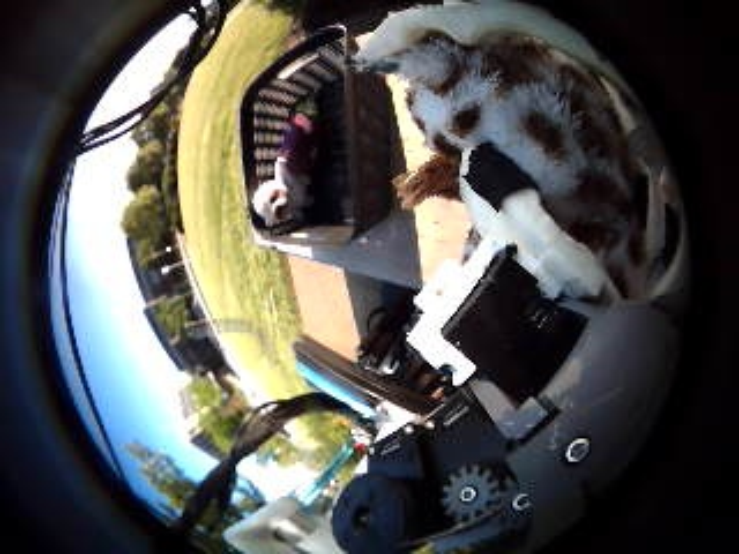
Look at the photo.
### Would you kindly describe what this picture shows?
A round, fisheye-style view shows a dark basket with something white and purple inside, a brown-and-white spotted furry item, and some mechanical parts with a gear, with grass, trees and a blue sky outdoors.

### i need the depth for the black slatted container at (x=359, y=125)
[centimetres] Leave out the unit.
17.9

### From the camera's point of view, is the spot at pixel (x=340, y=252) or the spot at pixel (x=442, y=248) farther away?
spot at pixel (x=340, y=252)

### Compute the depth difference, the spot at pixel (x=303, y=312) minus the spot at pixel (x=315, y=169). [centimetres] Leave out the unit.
138.2

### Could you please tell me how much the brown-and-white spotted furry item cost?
I'm sorry, but the photo doesn't show what it cost, so I can't tell.

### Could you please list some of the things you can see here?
Basket, spotted plush-looking item, gear, cables, grass, trees

